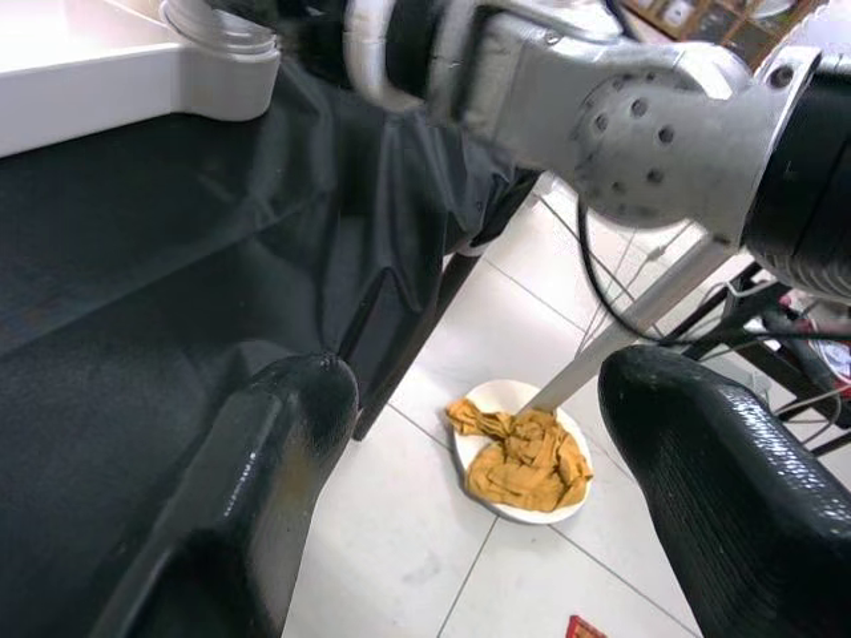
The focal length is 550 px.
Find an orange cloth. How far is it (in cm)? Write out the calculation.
Location: (533, 468)
Edges: (509, 503), (524, 412)
Apparent size = √((524 − 509)² + (503 − 412)²) = 92 px
Actual size ≈ 15.2 cm
Depth = focal length × actual size / apparent size = 550 × 15.2 / 92 = 90.9 cm
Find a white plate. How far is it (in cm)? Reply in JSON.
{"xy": [500, 395], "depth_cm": 96.2}
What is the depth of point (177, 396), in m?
0.166
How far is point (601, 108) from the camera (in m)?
0.168
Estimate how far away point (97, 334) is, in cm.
16.6
